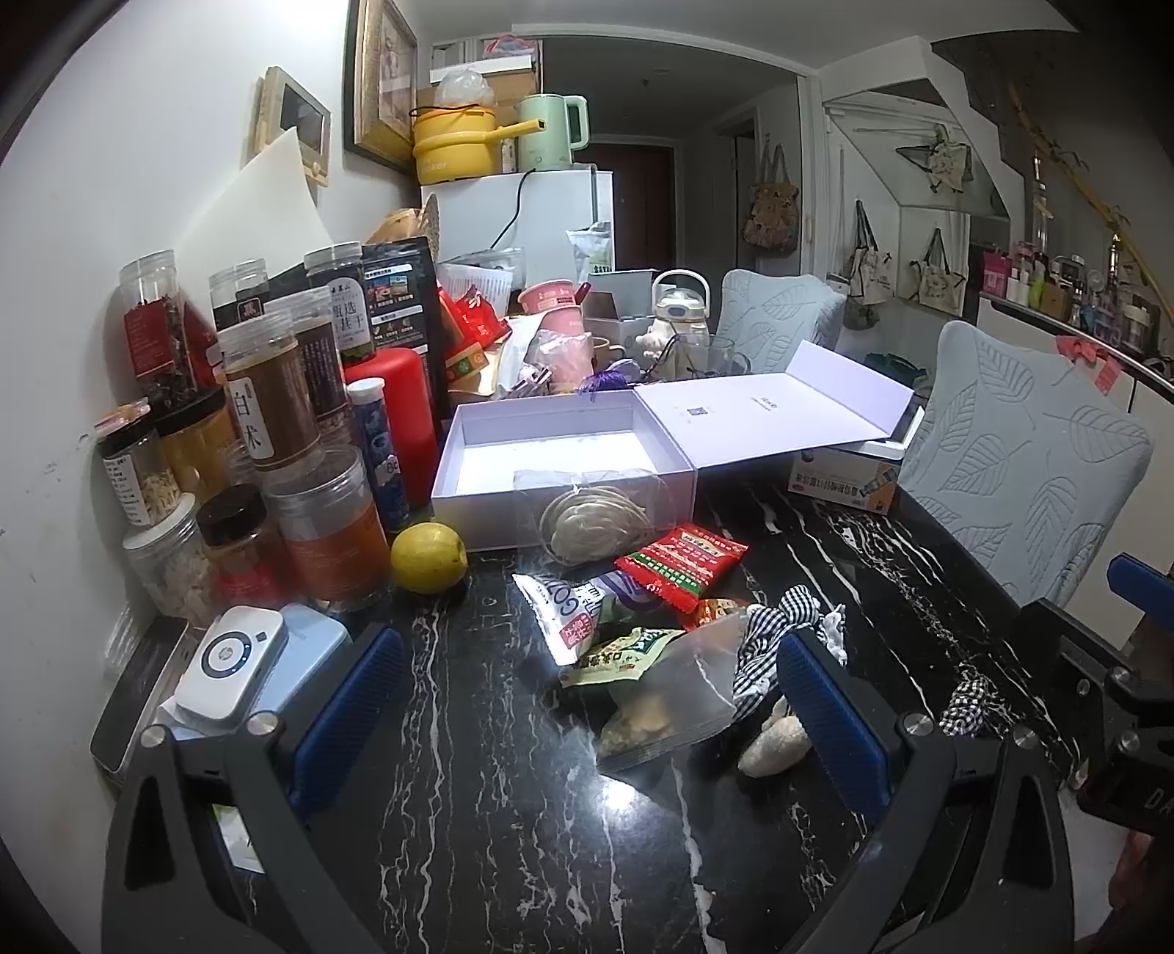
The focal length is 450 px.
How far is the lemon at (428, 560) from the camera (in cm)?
33.8
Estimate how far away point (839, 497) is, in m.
0.421
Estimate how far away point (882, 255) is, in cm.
169.5
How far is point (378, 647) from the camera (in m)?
0.094
